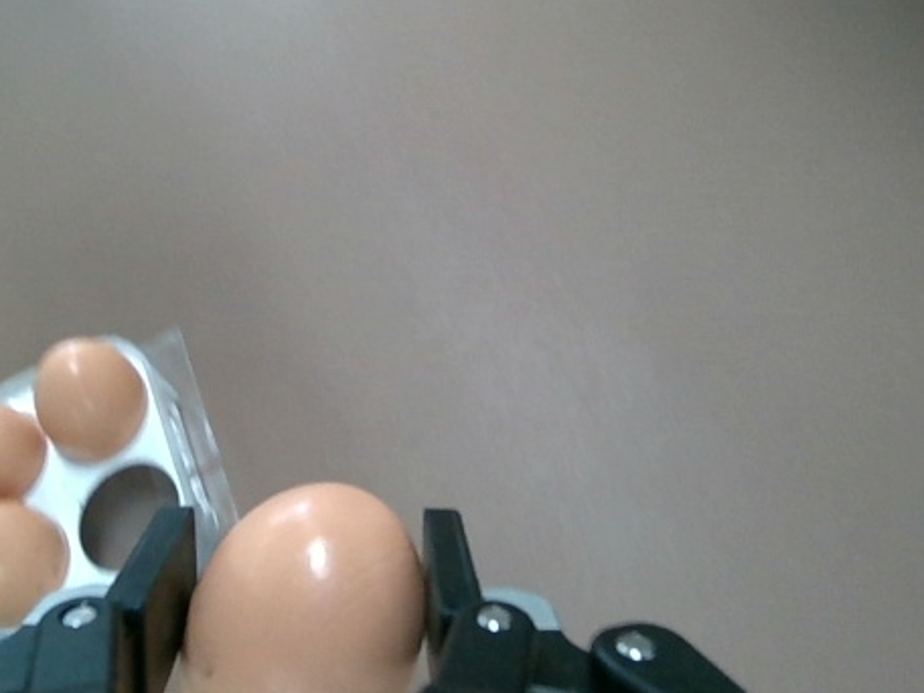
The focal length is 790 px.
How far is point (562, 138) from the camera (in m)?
0.38
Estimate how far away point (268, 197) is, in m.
0.39
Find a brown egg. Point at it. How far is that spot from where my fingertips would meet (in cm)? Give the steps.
Where the fingertips would meet: at (312, 552), depth ≈ 16.4 cm
Brown egg: at (90, 394), depth ≈ 29.1 cm
Ahead = object depth - fingertip depth = 29.1 - 16.4 = 12.7 cm
Right of the fingertips ≈ -9.1 cm
Down from the fingertips ≈ -1.2 cm
Distance = sqrt(ahead^2 + right^2 + down^2) = sqrt(12.7^2 + (-9.1)^2 + (-1.2)^2) = 15.7 cm
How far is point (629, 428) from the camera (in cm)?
30.6
